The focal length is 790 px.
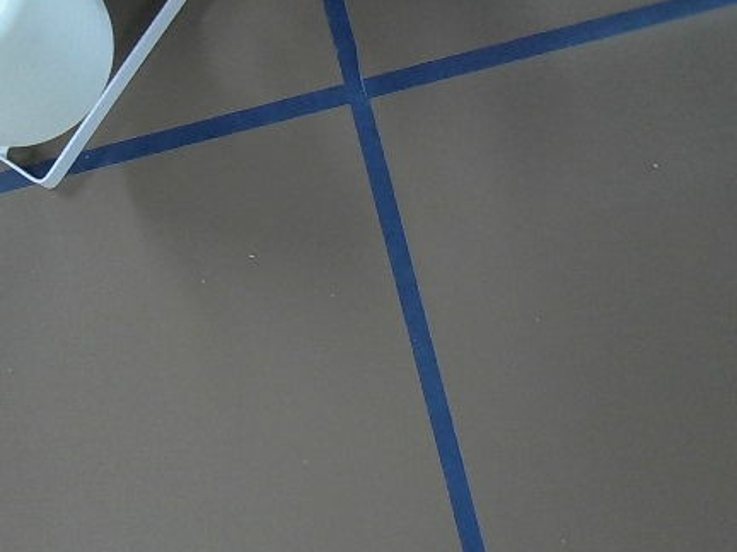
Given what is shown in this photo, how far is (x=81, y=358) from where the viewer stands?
0.367 m

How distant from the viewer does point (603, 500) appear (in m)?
0.375

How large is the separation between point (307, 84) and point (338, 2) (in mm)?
42

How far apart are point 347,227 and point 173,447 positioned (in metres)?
0.133

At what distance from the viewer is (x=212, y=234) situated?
374mm

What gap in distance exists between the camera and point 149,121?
37.7cm

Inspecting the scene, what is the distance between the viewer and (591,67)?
38.9 cm

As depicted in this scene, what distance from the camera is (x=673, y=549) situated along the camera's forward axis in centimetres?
37.5

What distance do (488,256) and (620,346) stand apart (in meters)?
0.074

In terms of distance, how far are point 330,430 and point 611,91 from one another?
0.208 meters

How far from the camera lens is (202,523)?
36.5 cm

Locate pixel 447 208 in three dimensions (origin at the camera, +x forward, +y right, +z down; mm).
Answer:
(381, 37, -32)

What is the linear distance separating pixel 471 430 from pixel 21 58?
24.9cm

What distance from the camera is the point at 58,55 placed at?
0.826 ft

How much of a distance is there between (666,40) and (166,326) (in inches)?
10.70

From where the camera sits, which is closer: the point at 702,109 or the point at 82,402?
the point at 82,402

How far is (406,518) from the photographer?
1.214 ft

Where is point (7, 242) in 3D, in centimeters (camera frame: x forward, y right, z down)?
(36.9, -17.3, -1.6)

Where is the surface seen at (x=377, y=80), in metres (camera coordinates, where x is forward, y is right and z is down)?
(0.384, 0.004, -0.093)
